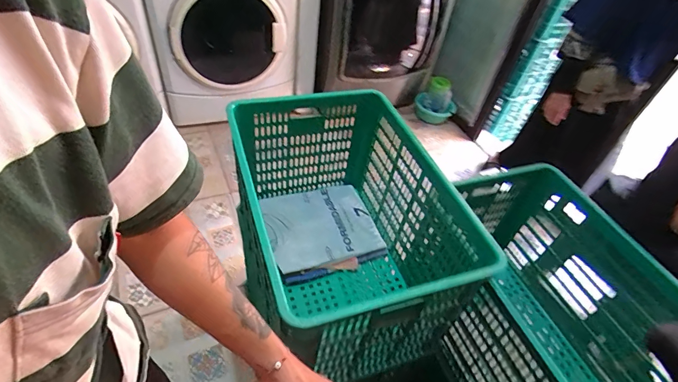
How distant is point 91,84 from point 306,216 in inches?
36.20

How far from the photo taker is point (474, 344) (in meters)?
0.874

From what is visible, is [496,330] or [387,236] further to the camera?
[387,236]

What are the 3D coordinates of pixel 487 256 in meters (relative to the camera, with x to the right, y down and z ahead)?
(0.285, 0.126, 0.721)

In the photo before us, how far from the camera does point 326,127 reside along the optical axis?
3.528 ft

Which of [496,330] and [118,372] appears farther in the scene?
[496,330]

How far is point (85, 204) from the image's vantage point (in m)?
0.263

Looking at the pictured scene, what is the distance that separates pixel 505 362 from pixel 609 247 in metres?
0.429

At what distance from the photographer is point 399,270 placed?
1.090m

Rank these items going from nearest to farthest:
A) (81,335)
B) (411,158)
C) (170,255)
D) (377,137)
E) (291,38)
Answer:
(81,335) → (170,255) → (411,158) → (377,137) → (291,38)

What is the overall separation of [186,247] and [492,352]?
0.693 metres

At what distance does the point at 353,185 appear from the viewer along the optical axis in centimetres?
125.0

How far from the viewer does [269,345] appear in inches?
18.30

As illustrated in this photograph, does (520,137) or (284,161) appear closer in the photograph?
(284,161)

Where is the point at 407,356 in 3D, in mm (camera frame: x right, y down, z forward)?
(165, 399, 909)

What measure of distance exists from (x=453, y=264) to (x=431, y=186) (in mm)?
183

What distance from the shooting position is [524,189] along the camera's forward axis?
1.101 m

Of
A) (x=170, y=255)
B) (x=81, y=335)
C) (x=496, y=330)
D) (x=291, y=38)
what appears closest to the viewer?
(x=81, y=335)

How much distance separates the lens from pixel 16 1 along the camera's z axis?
19.1cm

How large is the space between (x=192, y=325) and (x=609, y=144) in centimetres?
176.2

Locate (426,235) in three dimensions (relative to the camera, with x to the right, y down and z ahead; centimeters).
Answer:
(22.0, 11.1, 94.4)

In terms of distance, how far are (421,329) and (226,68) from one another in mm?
1616

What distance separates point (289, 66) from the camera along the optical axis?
6.367 ft
